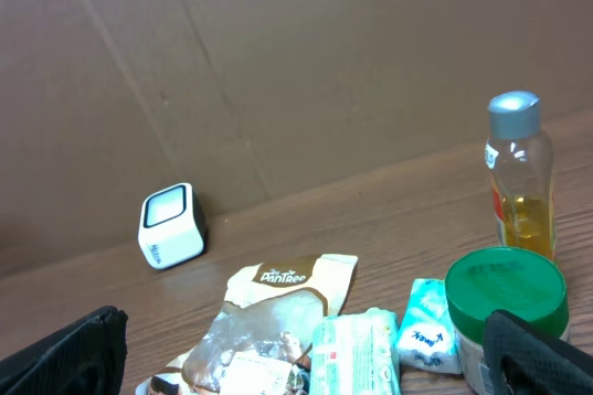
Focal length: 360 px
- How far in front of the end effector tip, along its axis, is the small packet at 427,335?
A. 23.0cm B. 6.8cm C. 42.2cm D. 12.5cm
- D
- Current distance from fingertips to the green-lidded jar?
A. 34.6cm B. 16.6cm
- B
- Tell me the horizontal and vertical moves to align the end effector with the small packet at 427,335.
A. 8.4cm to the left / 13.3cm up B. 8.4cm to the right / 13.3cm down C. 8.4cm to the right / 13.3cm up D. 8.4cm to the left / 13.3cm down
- B
